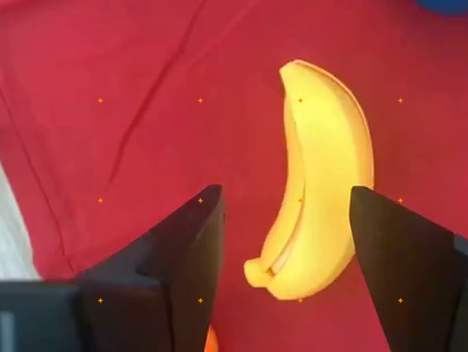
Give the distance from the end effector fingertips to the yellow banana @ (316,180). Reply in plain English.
approx 0.031 metres

